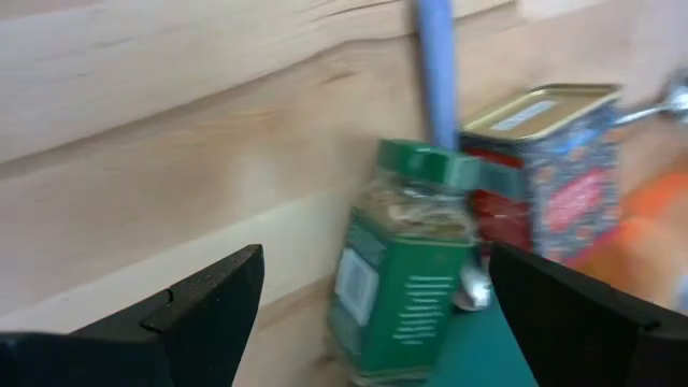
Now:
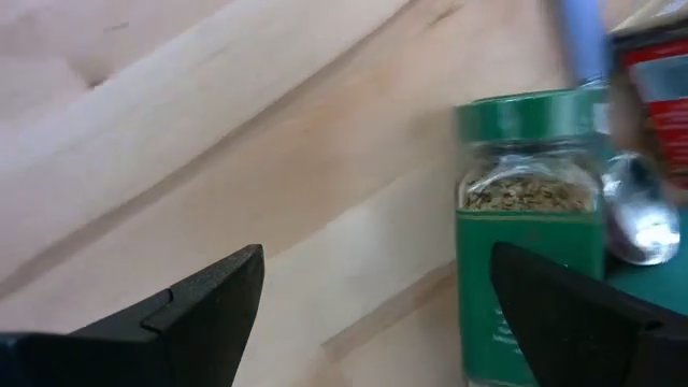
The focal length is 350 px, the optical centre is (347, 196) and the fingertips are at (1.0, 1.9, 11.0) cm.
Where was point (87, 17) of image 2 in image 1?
out of view
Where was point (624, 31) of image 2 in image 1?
[469, 132]
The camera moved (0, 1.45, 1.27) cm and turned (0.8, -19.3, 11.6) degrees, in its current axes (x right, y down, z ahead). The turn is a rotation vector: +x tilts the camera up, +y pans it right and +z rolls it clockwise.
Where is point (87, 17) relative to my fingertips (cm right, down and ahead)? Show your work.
In image 1: out of view, so can't triangulate
Estimated depth ≈ 10.7 cm
Right of the camera ≈ -8.1 cm
Down from the camera ≈ -5.6 cm
Offset = (right, down, depth) − fingertips = (-8.1, -5.6, 10.7) − (1.0, 1.9, 11.0) = (-9.1, -7.5, -0.3) cm
Is that point where the fingertips would close? no
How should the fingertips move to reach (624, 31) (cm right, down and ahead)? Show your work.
In image 1: (469, 132)
Lens distortion: small
With the camera's turn undone = (469, 132) rotated by (-0.8, 19.3, -11.6) degrees = (604, 84)
Disparity in y = 84 − 31 = 53 px
Pixels from centre = 84 − 196 = -112 px
Depth = (focal length × move down − pixels from centre × move ahead) ÷ disparity = (350 × 1.45 − (-112) × 1.27) ÷ 53 = (507.5 − (-142.24)) ÷ 53 = 649.74 ÷ 53 = 12.3 cm
Right of the camera ≈ 9.9 cm
Down from the camera ≈ -5.9 cm
Offset = (right, down, depth) − fingertips = (9.9, -5.9, 12.3) − (1.0, 1.9, 11.0) = (8.9, -7.8, 1.3) cm
Is that point where the fingertips would close? no
